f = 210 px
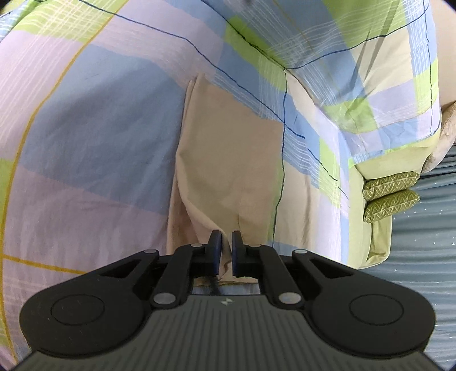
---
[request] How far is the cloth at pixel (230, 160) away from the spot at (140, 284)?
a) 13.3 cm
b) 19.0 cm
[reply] b
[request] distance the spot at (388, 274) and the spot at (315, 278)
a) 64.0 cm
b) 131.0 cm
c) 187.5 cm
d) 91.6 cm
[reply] c
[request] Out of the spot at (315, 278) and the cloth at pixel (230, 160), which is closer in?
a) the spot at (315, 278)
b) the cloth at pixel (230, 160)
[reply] a
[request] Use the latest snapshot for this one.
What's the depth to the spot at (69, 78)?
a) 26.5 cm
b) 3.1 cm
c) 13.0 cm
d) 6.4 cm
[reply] c
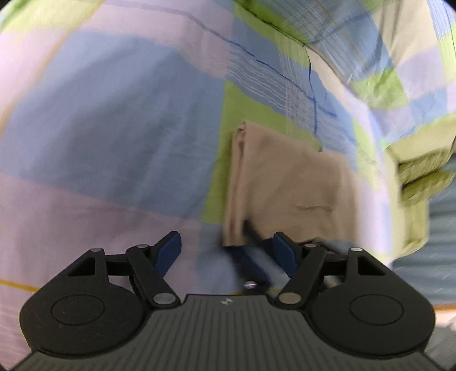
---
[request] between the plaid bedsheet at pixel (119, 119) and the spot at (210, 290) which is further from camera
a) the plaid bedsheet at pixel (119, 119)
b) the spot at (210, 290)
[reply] b
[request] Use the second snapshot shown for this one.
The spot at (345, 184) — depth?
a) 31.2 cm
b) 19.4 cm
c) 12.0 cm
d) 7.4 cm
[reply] a
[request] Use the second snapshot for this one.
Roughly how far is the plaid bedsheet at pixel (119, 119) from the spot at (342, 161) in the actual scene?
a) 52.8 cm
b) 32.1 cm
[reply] b
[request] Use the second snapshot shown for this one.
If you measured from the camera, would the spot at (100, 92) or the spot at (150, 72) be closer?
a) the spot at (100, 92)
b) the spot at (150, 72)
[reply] a
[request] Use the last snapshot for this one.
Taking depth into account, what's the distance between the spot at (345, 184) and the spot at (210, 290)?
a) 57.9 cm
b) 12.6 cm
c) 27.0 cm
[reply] c
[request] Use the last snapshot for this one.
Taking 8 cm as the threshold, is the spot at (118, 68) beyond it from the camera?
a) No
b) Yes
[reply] b
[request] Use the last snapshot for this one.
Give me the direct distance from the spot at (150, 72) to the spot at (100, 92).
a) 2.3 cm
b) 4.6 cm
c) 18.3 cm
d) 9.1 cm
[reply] b
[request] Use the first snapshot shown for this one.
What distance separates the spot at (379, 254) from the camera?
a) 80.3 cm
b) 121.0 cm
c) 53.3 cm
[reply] b
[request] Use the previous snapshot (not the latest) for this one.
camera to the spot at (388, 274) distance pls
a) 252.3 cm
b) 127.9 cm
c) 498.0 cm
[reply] b
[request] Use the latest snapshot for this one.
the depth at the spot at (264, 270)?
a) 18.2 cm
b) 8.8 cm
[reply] a
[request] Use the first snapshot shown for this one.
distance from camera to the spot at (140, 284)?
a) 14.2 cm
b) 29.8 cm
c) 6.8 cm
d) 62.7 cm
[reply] c
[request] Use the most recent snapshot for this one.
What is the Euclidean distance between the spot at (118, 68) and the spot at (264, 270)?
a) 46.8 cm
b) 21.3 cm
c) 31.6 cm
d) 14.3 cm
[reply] b
